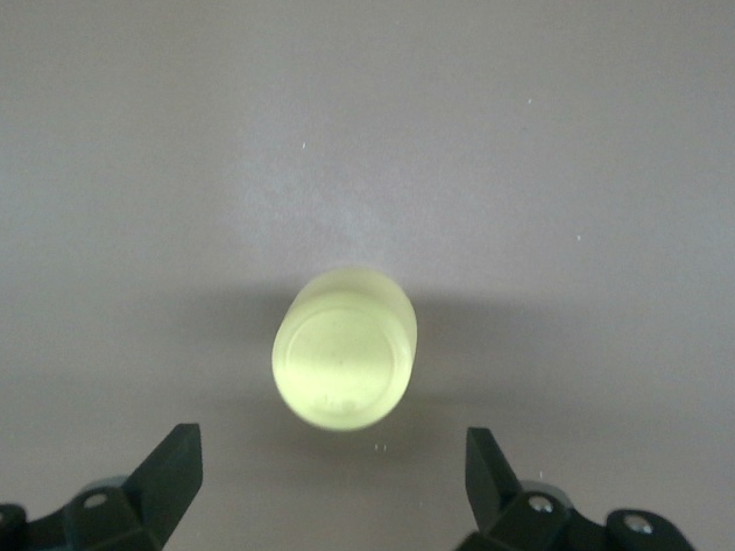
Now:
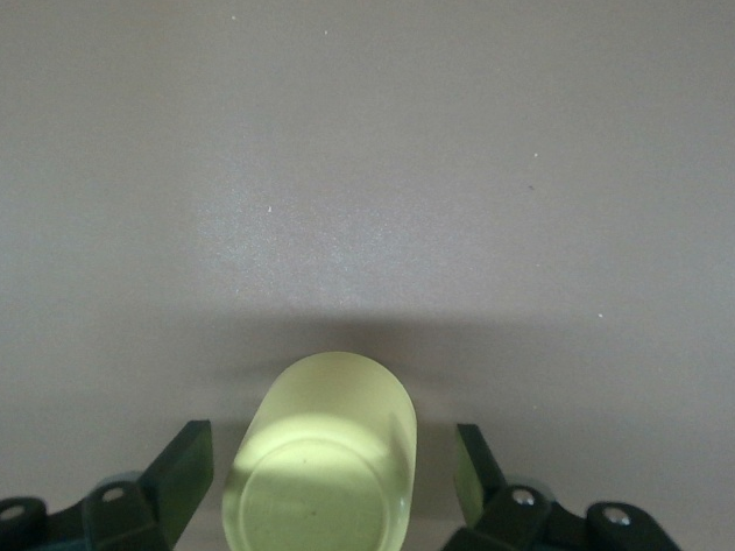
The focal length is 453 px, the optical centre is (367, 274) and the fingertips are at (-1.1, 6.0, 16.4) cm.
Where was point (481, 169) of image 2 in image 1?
[483, 114]
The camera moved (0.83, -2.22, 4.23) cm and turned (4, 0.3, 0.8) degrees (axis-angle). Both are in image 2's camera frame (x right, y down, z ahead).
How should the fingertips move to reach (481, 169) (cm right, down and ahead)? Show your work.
Same point in image 1: (483, 114)
Lens distortion: small
With the camera's turn undone = (483, 114) rotated by (-4, -0.3, -0.8) degrees = (476, 147)
Disparity in y = 147 − 169 = -22 px
Pixels from centre = 147 − 274 = -127 px
Depth = (focal length × move down − pixels from centre × move ahead) ÷ disparity = (453 × (-2.22) − (-127) × 4.23) ÷ (-22) = (-1005.66 − (-537.21)) ÷ (-22) = -468.45 ÷ (-22) = 21.3 cm
Right of the camera = (x − centre x) × depth ÷ focal length = (481 − 367) × 21.3 ÷ 453 = 5.4 cm
Down from the camera = (y − centre y) × depth ÷ focal length = (169 − 274) × 21.3 ÷ 453 = -4.9 cm
From the fingertips = (right, down, depth) − fingertips = (5.4, -4.9, 21.3) − (-1.1, 6.0, 16.4) = (6.5, -10.9, 4.9) cm
Between the fingers? no
